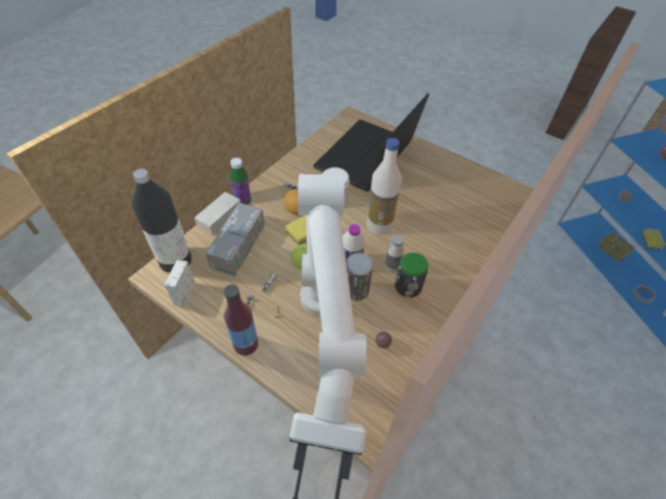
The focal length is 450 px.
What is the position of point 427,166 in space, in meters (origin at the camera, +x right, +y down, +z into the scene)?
(0.311, -0.273, 1.493)

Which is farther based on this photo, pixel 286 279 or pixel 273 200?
pixel 273 200

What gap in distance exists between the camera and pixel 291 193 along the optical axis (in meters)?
1.299

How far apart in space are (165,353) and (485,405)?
1351 millimetres

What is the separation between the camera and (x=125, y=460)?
167.1 cm

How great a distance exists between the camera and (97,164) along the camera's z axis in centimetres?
126.4

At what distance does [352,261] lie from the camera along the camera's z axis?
3.561 ft

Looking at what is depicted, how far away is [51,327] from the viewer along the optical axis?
6.568 feet

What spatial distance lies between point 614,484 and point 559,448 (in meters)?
0.207

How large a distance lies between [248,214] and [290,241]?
0.140 m

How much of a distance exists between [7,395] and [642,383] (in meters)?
2.612

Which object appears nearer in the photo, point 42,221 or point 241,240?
point 241,240

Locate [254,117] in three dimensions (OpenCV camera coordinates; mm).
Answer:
(-299, -502, 1722)

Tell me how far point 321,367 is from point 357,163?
0.841 m

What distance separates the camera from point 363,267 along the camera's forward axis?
1.075m

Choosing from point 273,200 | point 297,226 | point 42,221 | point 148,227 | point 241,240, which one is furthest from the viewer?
point 42,221

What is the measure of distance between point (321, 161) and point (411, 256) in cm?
52.6

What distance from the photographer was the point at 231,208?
1.304 m

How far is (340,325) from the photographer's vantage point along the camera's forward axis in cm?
81.0

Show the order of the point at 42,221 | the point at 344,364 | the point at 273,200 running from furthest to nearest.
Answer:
the point at 42,221
the point at 273,200
the point at 344,364

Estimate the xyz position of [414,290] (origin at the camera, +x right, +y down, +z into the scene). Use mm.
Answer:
(205, 103, 1137)

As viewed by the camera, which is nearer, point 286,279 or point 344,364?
point 344,364

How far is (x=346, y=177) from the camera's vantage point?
131.0 cm
